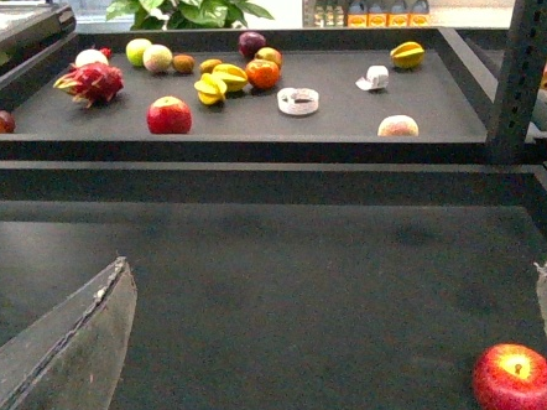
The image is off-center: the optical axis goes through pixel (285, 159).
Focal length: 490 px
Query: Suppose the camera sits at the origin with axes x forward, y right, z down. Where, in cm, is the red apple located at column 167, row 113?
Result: (100.3, -23.9, -9.5)
